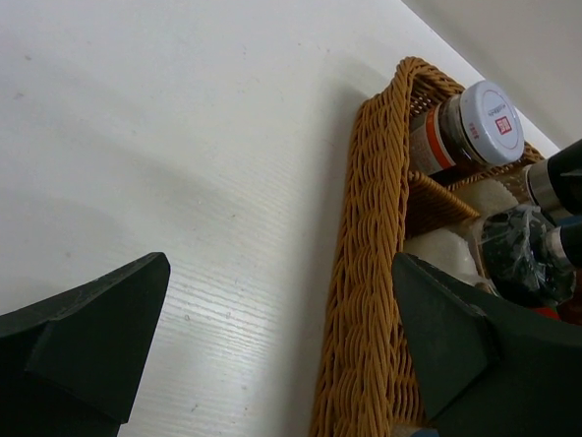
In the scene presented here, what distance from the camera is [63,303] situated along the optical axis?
0.093m

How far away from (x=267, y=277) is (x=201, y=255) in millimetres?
46

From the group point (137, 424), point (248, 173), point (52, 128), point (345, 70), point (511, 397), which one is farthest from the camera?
point (345, 70)

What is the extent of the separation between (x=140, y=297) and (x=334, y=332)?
0.148 m

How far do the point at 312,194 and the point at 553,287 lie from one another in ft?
0.527

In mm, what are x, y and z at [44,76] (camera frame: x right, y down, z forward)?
(-135, -78, 208)

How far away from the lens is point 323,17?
368mm

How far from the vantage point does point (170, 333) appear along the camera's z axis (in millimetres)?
202

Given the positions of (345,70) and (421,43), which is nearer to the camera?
(345,70)

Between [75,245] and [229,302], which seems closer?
[75,245]

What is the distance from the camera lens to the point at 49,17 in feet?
0.721

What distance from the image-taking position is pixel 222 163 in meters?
0.253

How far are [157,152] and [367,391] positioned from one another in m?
0.178

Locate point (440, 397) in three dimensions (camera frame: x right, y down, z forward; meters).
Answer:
(0.040, 0.047, 0.101)

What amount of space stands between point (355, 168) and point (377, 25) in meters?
0.214

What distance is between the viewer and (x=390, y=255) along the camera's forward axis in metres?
0.223

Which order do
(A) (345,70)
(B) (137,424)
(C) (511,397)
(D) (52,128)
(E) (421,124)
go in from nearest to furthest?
(C) (511,397) → (B) (137,424) → (D) (52,128) → (E) (421,124) → (A) (345,70)

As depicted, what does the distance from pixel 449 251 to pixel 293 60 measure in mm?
202

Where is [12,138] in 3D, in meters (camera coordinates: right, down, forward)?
(-0.140, -0.040, 0.190)

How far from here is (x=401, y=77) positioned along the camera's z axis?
29.1 cm

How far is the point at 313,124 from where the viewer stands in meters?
0.312

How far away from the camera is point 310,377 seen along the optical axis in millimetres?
239
